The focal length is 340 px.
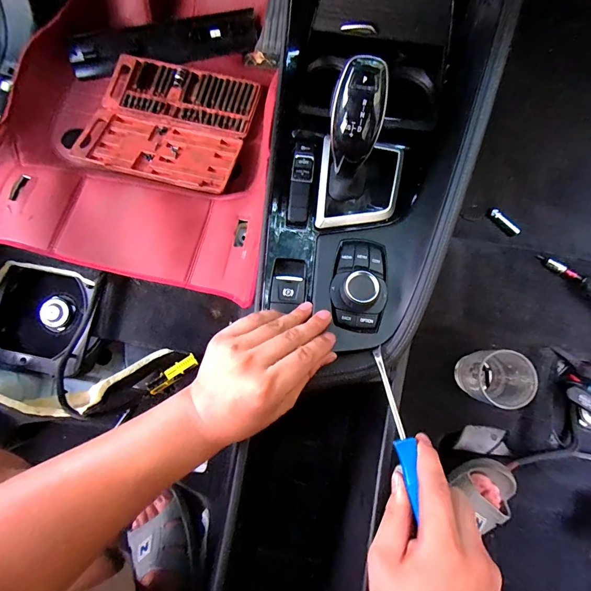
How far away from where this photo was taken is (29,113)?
2.226 feet

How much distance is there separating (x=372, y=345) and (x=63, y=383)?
0.577 m

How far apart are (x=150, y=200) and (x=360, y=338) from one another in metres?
0.501

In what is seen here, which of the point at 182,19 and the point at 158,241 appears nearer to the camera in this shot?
the point at 158,241

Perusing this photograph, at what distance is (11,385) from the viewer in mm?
614

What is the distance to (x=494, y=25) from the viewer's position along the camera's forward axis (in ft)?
1.141

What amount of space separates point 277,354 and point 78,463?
0.611 ft

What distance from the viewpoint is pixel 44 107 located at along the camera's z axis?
0.701 m

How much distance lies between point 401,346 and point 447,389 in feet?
1.106

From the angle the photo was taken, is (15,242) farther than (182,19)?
No

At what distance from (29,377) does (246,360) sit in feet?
1.934

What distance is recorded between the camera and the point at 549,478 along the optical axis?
60.8cm

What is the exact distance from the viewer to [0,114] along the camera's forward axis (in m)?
0.643

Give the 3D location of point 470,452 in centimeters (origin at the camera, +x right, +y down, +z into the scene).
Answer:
(30.6, 27.4, 59.5)

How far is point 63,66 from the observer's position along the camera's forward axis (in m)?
0.713

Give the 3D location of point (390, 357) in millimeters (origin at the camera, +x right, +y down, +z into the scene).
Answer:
(97, 64, 349)

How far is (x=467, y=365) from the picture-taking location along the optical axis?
59.0 centimetres

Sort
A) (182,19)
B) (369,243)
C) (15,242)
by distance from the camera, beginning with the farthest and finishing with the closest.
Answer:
(182,19) > (15,242) > (369,243)

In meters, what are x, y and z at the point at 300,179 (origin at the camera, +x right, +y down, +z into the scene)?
(0.006, -0.141, 0.415)

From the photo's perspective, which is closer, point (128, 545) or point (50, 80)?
point (128, 545)

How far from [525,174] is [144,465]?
2.785ft

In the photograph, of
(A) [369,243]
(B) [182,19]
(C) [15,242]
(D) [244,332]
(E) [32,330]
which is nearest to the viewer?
(D) [244,332]

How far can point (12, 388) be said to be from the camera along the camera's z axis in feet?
2.008
